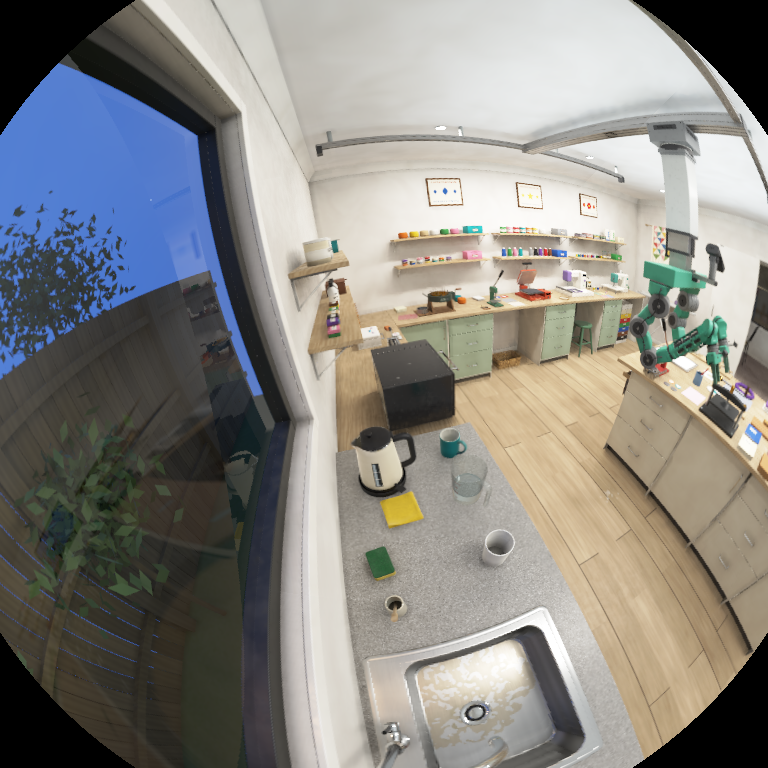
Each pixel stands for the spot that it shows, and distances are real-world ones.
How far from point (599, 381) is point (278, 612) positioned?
373.2cm

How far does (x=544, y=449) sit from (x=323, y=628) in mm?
2256

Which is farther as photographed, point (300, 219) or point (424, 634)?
point (300, 219)

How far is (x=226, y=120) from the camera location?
367 millimetres

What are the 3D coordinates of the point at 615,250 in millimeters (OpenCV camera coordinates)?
(3865, -2229, 3061)

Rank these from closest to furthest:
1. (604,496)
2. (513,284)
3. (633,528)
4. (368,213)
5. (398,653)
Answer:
1. (398,653)
2. (633,528)
3. (604,496)
4. (368,213)
5. (513,284)

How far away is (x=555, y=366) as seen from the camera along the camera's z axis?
123.75 inches

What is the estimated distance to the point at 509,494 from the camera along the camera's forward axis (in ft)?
2.770

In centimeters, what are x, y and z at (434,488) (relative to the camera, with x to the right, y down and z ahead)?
(18.2, 37.6, 93.4)

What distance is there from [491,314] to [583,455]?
5.561 feet

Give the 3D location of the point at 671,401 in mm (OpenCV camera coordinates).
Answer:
(1906, 116, 1108)

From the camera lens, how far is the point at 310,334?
3.836 ft

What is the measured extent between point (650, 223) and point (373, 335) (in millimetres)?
5244

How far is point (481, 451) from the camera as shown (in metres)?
1.046

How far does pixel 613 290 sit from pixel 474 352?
276.9cm

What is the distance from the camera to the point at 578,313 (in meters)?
3.478

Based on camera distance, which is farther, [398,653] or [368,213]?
[368,213]

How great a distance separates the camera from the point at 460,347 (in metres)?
2.864

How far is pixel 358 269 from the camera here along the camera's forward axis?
2836 millimetres

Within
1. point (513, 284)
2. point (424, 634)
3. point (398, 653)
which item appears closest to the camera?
point (398, 653)

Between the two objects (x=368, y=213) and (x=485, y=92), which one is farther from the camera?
(x=368, y=213)

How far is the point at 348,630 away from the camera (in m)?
0.525

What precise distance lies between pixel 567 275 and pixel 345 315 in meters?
3.314
